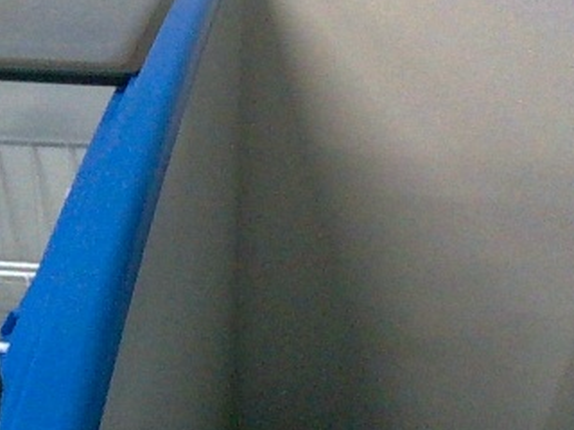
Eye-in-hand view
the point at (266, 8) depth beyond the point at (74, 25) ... 9 inches
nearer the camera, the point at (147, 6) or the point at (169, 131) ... The point at (169, 131)
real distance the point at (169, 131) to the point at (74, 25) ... 6 inches
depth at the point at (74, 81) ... 15 inches
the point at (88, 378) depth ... 9 inches
